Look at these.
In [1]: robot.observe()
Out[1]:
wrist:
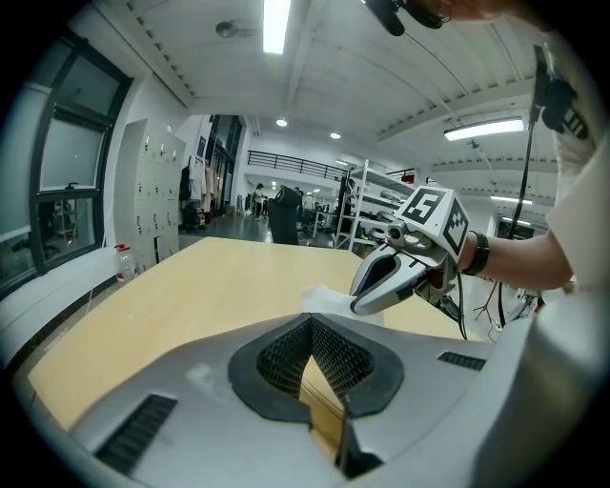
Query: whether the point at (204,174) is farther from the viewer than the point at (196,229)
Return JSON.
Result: {"result": false}
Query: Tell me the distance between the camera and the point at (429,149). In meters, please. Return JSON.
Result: {"result_m": 2.22}
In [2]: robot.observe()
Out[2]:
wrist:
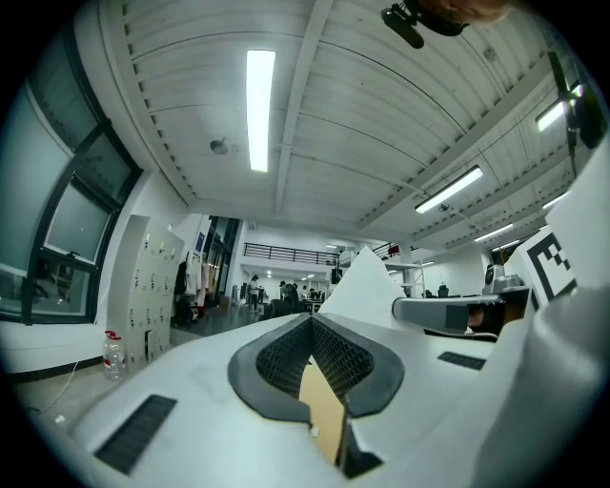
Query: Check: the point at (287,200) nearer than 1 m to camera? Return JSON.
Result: {"result": false}
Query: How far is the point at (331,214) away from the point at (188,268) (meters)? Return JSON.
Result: {"result_m": 3.06}
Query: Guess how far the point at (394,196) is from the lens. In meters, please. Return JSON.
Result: {"result_m": 2.19}
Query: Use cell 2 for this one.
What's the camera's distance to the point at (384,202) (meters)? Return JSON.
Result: {"result_m": 2.43}
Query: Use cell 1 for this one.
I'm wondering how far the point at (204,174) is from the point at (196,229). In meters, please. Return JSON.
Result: {"result_m": 1.20}
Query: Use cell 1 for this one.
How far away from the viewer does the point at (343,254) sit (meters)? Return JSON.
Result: {"result_m": 0.96}
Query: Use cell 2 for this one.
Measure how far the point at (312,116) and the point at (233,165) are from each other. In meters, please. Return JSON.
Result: {"result_m": 1.28}
